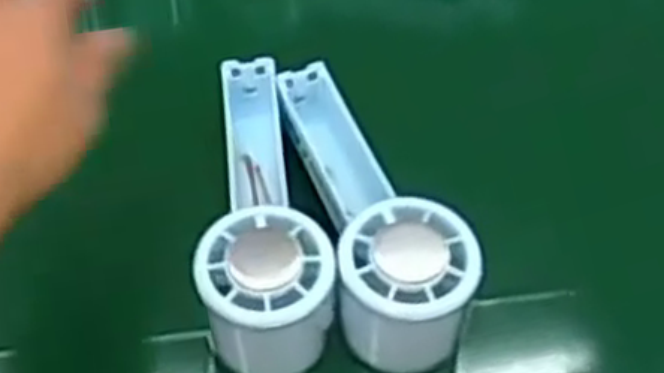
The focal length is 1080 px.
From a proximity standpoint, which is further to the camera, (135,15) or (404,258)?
(135,15)

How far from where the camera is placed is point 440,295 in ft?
1.46

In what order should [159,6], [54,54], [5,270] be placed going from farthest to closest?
[159,6] → [5,270] → [54,54]

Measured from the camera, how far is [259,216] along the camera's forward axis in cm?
46.2

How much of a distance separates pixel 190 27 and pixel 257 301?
0.976ft

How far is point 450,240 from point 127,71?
29.7cm

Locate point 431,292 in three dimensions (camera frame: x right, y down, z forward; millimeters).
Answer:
(39, 42, 441)

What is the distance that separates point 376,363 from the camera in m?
0.50

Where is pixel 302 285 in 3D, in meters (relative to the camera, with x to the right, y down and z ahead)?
(-0.012, 0.040, 0.441)

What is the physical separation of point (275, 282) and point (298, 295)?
11mm

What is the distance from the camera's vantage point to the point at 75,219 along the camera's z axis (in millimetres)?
638

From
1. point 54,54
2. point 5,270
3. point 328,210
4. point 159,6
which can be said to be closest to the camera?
point 54,54

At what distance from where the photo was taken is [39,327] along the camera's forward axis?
2.011 feet

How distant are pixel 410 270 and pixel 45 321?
26.4cm

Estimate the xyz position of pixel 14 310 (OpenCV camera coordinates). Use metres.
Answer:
(-0.182, 0.072, 0.610)

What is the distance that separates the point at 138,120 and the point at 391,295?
11.02 inches

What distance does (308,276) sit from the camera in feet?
1.45

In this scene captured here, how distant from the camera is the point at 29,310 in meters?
0.61

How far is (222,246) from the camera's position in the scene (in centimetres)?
45.2

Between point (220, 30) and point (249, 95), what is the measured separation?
0.549 ft

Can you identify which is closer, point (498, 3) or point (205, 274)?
point (205, 274)

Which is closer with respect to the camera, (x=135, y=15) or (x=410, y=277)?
(x=410, y=277)

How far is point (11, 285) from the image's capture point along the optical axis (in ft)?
2.02
